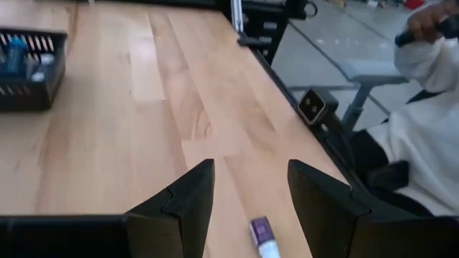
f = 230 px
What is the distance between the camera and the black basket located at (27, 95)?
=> 24.4 centimetres
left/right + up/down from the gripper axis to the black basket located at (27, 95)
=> 22.8 centimetres left, then 0.7 centimetres up
